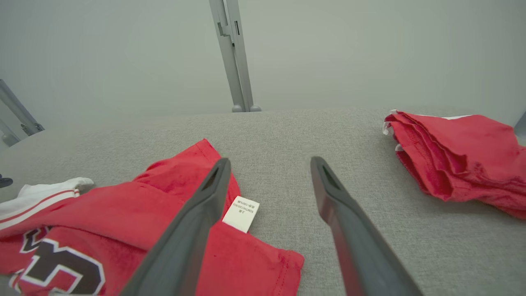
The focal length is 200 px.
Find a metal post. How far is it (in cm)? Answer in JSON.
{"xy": [234, 53], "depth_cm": 63.3}
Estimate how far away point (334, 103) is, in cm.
68.1
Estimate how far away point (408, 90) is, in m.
0.62
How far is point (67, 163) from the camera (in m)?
0.34
